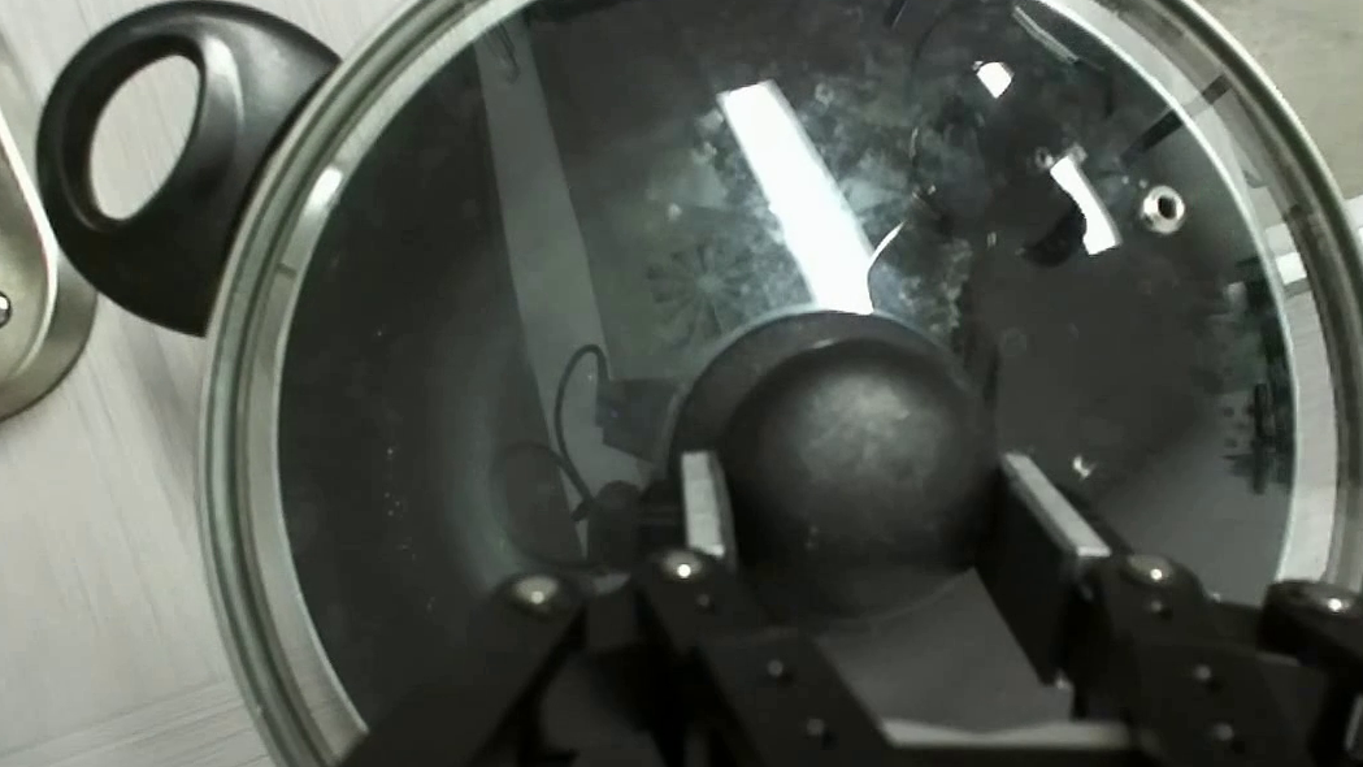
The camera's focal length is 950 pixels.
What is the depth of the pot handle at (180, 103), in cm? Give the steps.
Physical size: about 7.8 cm
Endpoints: (92, 284), (230, 2)
Apparent size = sqrt((230 - 92)^2 + (284 - 2)^2) = 314 px
Depth = focal length * physical size / apparent size = 950 * 7.8 / 314 = 23.6 cm
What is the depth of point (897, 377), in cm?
16.2
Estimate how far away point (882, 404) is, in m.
0.158
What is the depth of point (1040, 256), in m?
0.216
